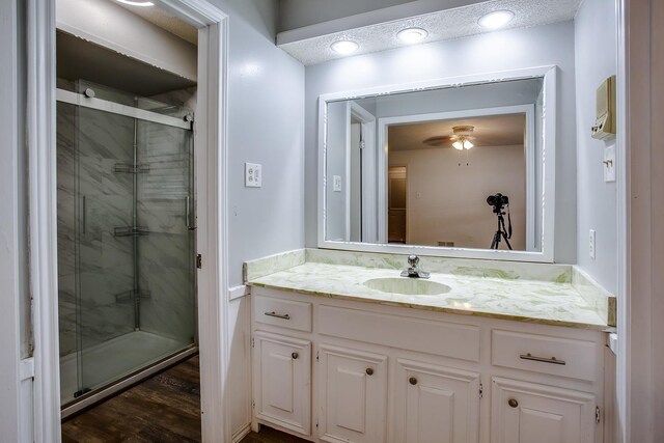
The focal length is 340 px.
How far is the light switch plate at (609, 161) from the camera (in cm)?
112.4
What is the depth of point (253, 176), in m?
1.712
